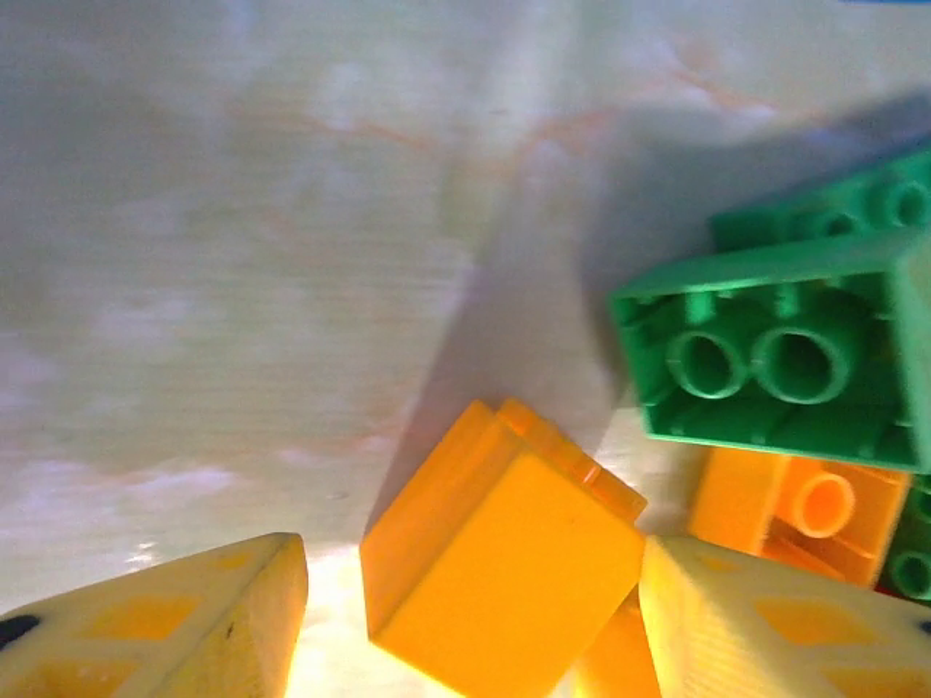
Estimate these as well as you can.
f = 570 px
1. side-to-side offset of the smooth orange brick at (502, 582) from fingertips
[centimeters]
Right 0.5 centimeters.
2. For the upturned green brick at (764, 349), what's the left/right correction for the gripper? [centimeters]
Right 4.7 centimeters.
